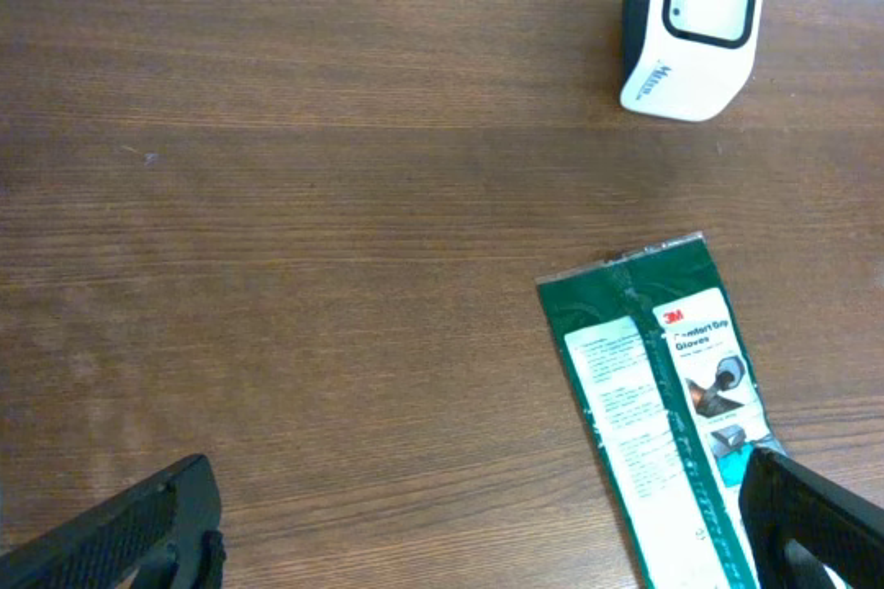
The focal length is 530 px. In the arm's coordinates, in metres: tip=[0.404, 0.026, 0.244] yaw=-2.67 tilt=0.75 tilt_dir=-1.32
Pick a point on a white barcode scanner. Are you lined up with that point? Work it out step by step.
White barcode scanner: at (690, 38)
Where the gripper would land if lowered straight down: (403, 455)
Offset right in the picture ≈ 0.189 m
Offset up in the picture ≈ 0.291 m
Picture right, in the arm's axes = (cos(yaw), sin(yaw)) = (cos(-2.67), sin(-2.67)) = (-0.891, -0.454)
Picture up, in the arm's axes = (-sin(yaw), cos(yaw)) = (0.454, -0.891)
Move = offset right × picture right + offset up × picture up = 0.189 × (-0.891, -0.454) + 0.291 × (0.454, -0.891) = (-0.036, -0.345) m
Target = tip + move = (0.404, 0.026) + (-0.036, -0.345) = (0.368, -0.319) m
Length of the move = √((-0.036)² + (-0.345)²) = 0.347 m
Lined up (within 0.02 m)? 0.347 ≥ 0.02, so no
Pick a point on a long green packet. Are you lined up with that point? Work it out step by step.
Long green packet: at (639, 311)
Where the gripper would land if lowered straight down: (403, 455)
Offset right in the picture ≈ 0.162 m
Offset up in the picture ≈ 0.099 m
Picture right, in the arm's axes = (cos(yaw), sin(yaw)) = (cos(-2.67), sin(-2.67)) = (-0.891, -0.454)
Picture up, in the arm's axes = (-sin(yaw), cos(yaw)) = (0.454, -0.891)
Move = offset right × picture right + offset up × picture up = 0.162 × (-0.891, -0.454) + 0.099 × (0.454, -0.891) = (-0.099, -0.162) m
Target = tip + move = (0.404, 0.026) + (-0.099, -0.162) = (0.305, -0.136) m
Length of the move = √((-0.099)² + (-0.162)²) = 0.190 m
Lined up (within 0.02 m)? 0.190 ≥ 0.02, so no
